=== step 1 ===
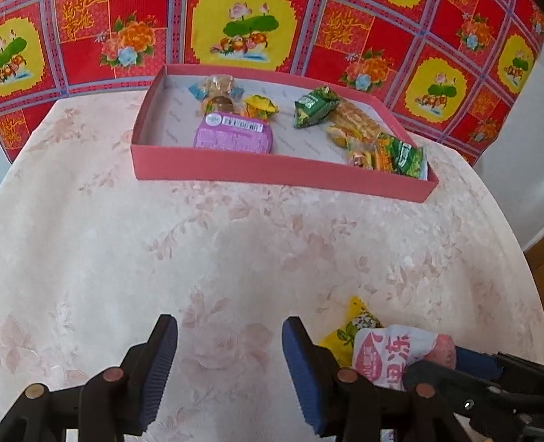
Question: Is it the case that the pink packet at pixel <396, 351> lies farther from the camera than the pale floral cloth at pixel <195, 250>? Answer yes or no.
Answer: No

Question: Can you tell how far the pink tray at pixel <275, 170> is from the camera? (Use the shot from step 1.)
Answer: 20.3 centimeters

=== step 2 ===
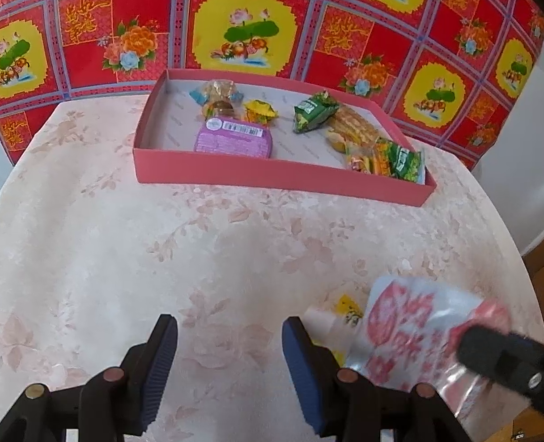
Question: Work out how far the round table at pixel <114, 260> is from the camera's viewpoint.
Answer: 14.9 centimeters

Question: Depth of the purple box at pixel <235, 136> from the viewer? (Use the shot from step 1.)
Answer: 20.3 centimeters

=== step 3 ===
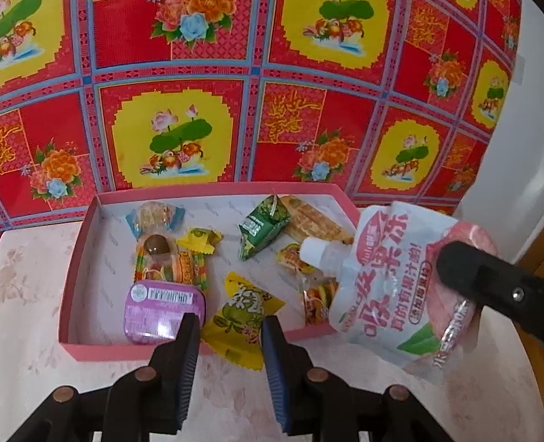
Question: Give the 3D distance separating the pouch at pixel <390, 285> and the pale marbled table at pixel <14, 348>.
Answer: 26.8 centimeters

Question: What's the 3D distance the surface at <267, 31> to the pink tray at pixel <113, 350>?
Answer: 27.8 centimeters

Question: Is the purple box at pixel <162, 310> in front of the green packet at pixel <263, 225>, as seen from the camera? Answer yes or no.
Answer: Yes

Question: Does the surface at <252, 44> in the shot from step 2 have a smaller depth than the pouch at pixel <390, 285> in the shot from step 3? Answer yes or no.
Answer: No

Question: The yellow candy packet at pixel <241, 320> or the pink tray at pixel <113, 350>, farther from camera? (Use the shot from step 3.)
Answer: The pink tray

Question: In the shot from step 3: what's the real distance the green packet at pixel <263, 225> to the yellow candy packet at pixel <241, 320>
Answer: 13.7 centimeters

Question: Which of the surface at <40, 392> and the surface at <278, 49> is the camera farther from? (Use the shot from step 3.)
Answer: The surface at <278, 49>

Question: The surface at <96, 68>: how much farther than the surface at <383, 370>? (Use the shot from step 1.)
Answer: 12.5 centimeters

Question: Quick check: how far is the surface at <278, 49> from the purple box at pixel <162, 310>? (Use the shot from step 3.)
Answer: 23.8 centimeters

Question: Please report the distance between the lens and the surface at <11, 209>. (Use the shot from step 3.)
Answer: 20.8 centimeters

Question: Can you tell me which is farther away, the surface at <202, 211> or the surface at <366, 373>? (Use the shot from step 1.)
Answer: The surface at <202, 211>

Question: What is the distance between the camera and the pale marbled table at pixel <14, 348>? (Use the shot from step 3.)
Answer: 12.8 centimeters

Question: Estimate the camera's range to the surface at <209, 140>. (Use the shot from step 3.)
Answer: 25.7 centimeters

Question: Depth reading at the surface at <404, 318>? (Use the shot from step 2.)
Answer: 9.6 centimeters

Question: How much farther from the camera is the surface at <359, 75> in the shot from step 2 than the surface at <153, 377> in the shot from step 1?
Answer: 24.9 centimeters

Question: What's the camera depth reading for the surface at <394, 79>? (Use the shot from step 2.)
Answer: 32.5 centimeters

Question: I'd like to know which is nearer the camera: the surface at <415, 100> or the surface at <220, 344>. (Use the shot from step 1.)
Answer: The surface at <220, 344>

